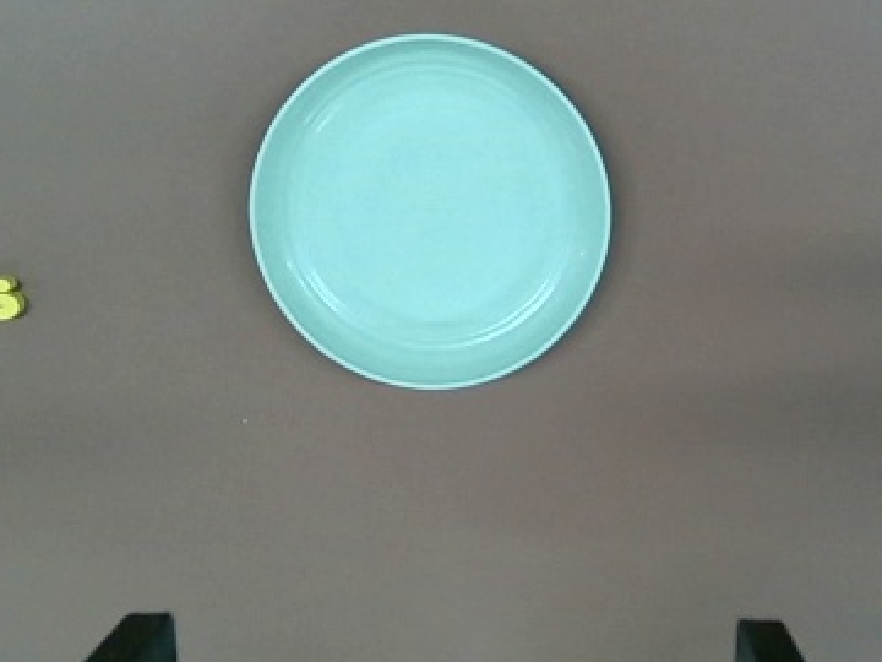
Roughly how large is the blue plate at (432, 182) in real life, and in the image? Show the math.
Physical size: about 19.8 cm
Edges: (251, 212), (608, 212)
Apparent size = 608 - 251 = 357 px
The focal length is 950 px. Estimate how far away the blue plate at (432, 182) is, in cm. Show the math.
Distance from the camera = focal length * physical size / apparent size = 950 * 19.8 / 357 = 52.7 cm
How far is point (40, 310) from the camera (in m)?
0.560
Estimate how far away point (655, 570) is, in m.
0.615
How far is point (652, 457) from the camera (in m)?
0.593
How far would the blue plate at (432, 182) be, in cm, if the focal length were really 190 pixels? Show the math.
Distance from the camera = focal length * physical size / apparent size = 190 * 19.8 / 357 = 10.5 cm
